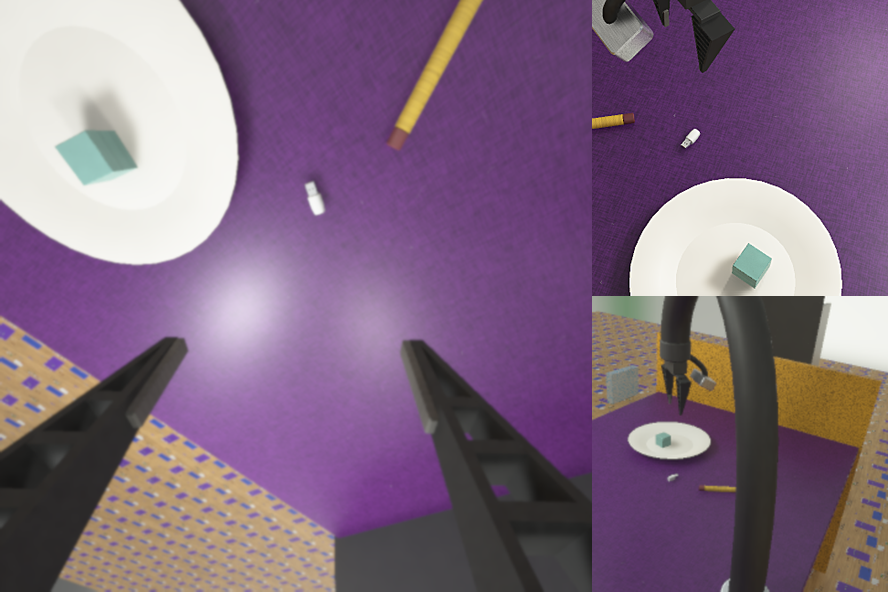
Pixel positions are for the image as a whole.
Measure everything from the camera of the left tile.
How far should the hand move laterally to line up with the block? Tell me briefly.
It comes to 180 mm left.
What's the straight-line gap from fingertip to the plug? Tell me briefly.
It's 194 mm.
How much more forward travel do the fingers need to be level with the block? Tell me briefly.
Something like 173 mm.
